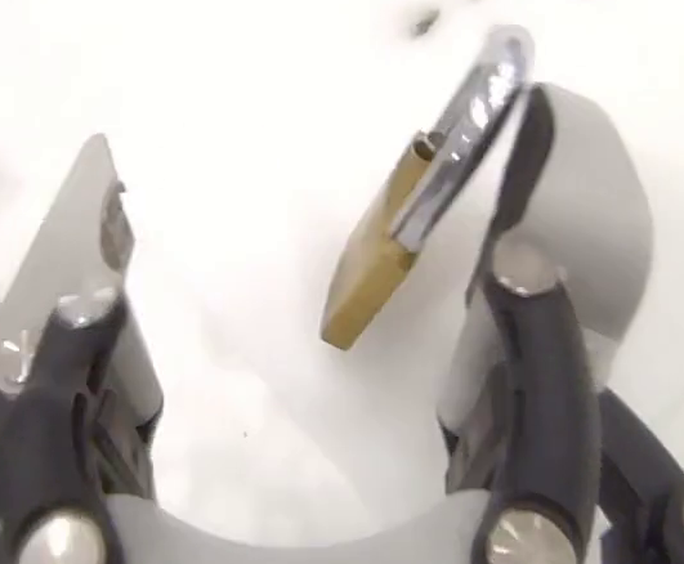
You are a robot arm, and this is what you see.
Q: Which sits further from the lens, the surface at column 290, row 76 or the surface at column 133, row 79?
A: The surface at column 133, row 79
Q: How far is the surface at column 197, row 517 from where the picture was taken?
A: Roughly 19.9 centimeters
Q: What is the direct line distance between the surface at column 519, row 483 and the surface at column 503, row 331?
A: Roughly 1.6 centimeters
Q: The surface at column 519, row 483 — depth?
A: Roughly 6.8 centimeters
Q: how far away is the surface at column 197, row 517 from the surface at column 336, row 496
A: Roughly 4.8 centimeters
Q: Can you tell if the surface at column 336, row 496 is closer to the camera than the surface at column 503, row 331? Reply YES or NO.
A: NO
